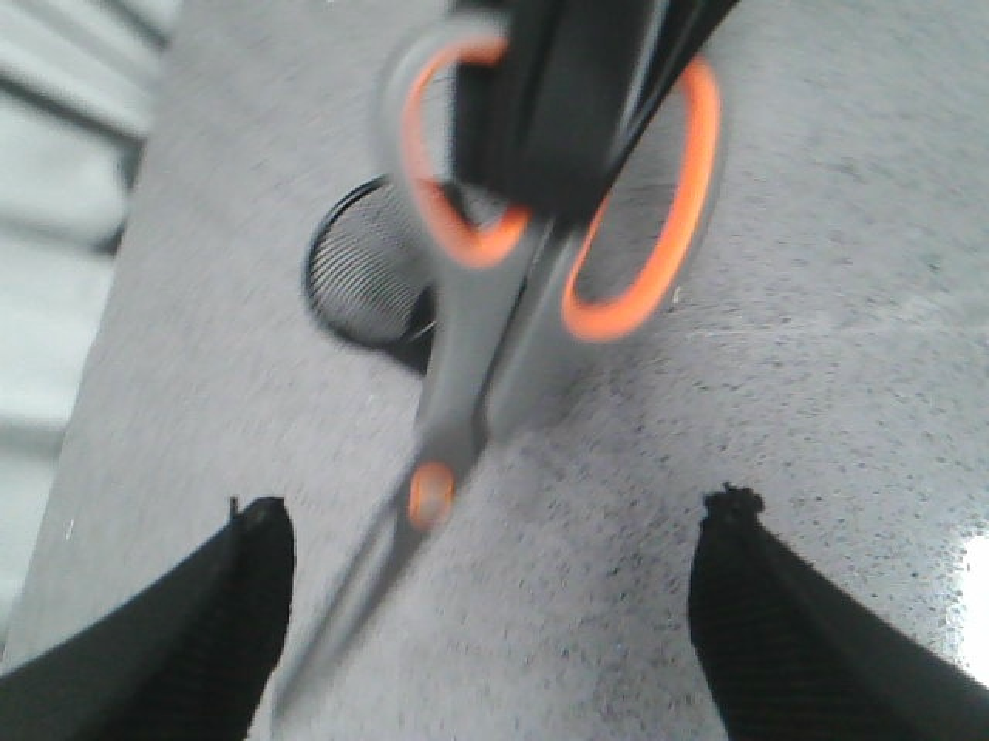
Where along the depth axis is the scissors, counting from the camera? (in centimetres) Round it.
~17 cm
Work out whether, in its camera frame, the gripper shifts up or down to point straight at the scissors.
up
